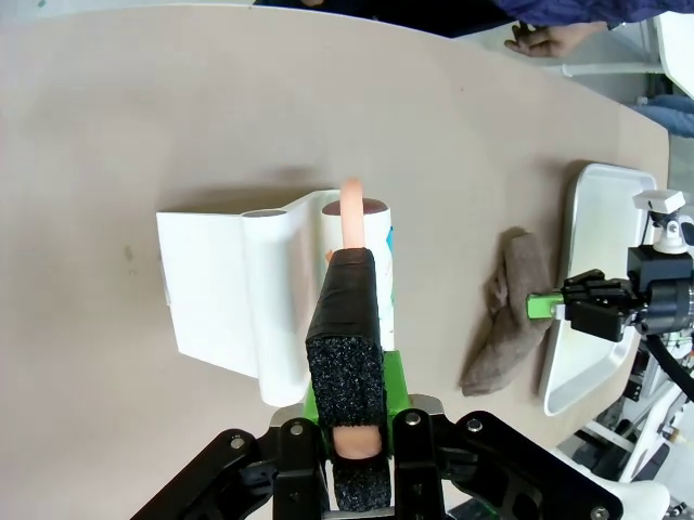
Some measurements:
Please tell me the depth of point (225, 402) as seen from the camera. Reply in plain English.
29.6 centimeters or so.
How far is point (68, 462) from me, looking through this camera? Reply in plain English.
I'd say 24.0 centimeters.
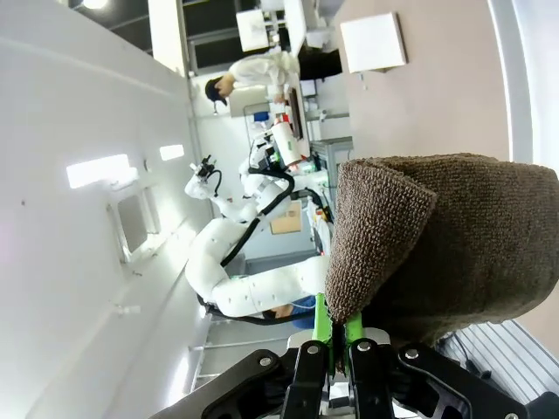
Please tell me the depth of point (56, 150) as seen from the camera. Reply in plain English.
198.5 centimeters or so.
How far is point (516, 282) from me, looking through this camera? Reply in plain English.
I'd say 11.7 centimeters.
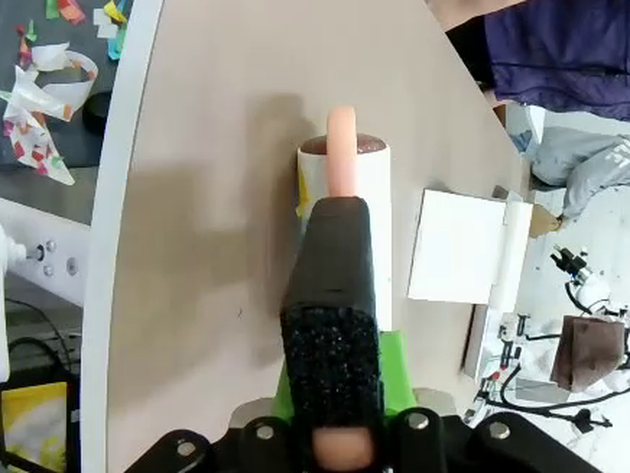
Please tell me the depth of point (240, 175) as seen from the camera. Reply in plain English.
21.9 centimeters or so.
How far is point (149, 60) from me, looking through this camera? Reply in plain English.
I'd say 16.2 centimeters.
